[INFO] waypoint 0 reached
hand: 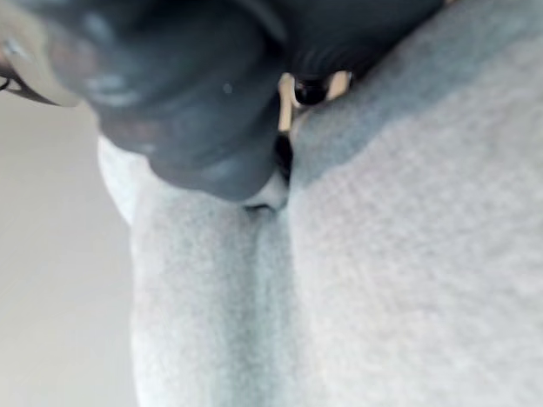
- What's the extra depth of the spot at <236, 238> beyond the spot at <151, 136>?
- Around 24 millimetres, I think.
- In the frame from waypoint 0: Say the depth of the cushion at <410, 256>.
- About 64 millimetres.
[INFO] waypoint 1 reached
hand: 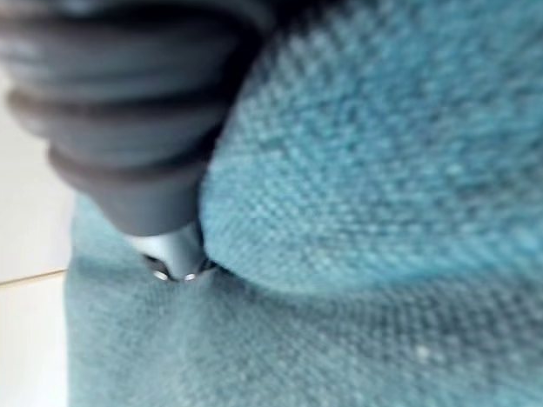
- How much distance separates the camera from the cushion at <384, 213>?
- I'd estimate 57 millimetres.
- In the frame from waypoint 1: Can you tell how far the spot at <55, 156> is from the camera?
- Somewhere near 72 millimetres.
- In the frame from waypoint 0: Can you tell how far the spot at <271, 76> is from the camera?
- Depth: 65 millimetres.
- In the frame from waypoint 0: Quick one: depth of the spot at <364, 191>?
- The spot at <364, 191> sits about 72 millimetres away.
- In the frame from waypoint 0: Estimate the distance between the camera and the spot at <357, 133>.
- The depth is 77 millimetres.
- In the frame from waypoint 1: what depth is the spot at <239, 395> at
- It's roughly 80 millimetres from the lens.
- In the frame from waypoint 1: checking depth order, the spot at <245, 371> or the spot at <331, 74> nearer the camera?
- the spot at <331, 74>
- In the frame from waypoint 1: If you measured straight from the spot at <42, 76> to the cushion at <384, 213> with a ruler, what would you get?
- Somewhere around 78 millimetres.
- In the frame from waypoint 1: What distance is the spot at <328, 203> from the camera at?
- About 61 millimetres.
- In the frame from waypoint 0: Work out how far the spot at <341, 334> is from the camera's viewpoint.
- Depth: 73 millimetres.
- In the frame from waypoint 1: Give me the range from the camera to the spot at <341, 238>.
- Its depth is about 63 millimetres.
